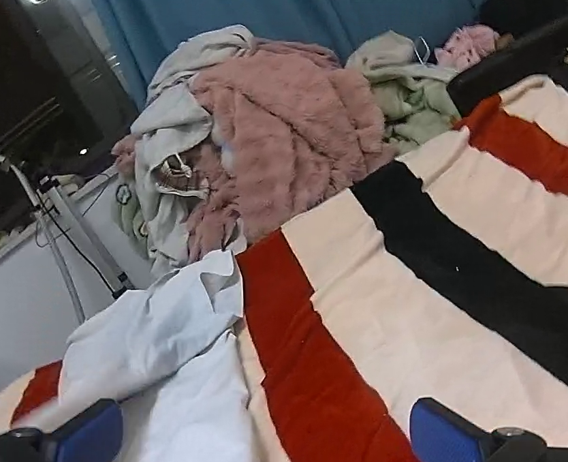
the surface at (383, 37) z-depth = 163.2 centimeters
the surface at (531, 22) z-depth = 144.4 centimeters
distant one of the surface at (518, 66), the surface at (269, 381) = the surface at (518, 66)
sensor-to-surface at (287, 257) distance = 68.6 centimeters
depth at the surface at (206, 132) = 129.7 centimeters
viewer distance to the surface at (283, 168) = 119.0 centimeters
